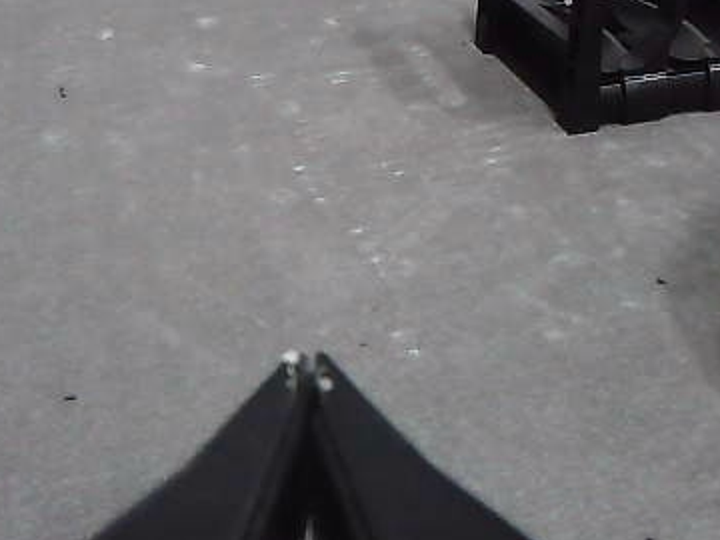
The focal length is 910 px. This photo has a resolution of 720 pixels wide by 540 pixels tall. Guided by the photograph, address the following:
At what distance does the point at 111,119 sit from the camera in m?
0.460

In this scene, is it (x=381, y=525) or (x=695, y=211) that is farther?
(x=695, y=211)

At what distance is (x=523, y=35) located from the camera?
0.491 metres

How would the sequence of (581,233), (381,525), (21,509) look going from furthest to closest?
(581,233) → (21,509) → (381,525)

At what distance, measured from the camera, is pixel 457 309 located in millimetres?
340

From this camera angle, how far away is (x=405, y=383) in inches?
12.16

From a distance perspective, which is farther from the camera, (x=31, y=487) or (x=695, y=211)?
(x=695, y=211)

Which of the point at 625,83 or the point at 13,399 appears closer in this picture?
the point at 13,399

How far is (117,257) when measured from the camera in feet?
1.192

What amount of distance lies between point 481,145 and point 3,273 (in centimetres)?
22.6

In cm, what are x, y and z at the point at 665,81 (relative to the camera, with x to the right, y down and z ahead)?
(14.9, -9.3, 45.1)

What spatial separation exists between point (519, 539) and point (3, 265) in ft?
1.040

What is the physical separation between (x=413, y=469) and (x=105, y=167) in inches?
13.96

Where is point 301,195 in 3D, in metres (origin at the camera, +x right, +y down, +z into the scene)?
(-0.026, -0.034, 0.403)

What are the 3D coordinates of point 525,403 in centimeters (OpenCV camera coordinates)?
(5.3, 4.3, 30.2)

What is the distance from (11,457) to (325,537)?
0.201m

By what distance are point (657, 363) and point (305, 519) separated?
0.225 meters

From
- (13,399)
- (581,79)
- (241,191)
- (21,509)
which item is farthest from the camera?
(581,79)

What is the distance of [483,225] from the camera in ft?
1.263

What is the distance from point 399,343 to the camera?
32.5 centimetres

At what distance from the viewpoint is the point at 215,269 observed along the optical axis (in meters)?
0.358

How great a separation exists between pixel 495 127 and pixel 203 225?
0.528 feet

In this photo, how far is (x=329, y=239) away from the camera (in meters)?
0.376
